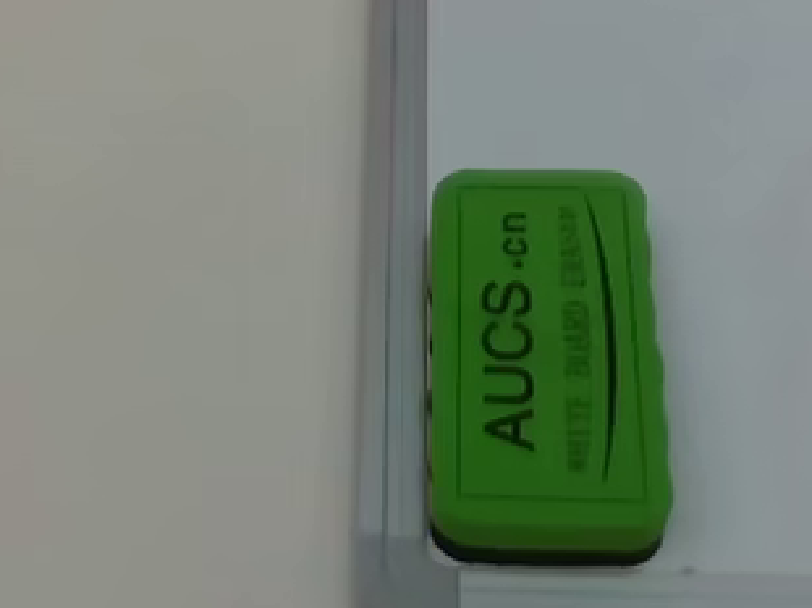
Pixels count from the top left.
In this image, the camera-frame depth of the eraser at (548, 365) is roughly 40 centimetres.
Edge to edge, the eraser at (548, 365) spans 6 centimetres.
